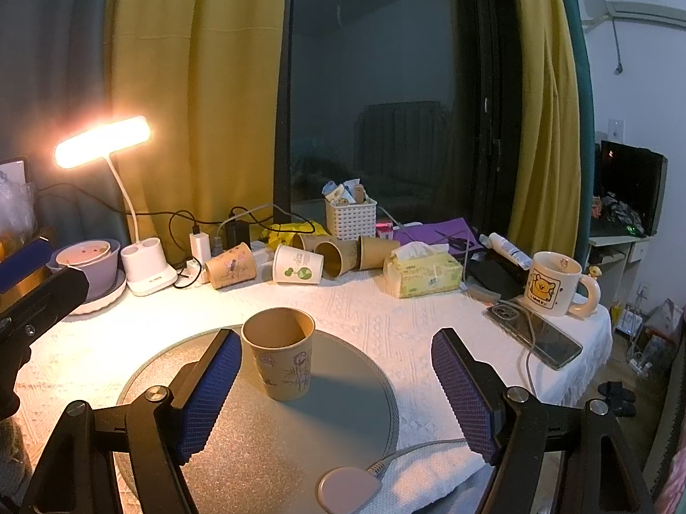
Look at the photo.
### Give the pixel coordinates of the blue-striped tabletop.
Not in frame.

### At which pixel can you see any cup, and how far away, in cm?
[283, 354], 26.6 cm

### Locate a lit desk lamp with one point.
[104, 142]

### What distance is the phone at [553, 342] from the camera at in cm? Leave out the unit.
34.8

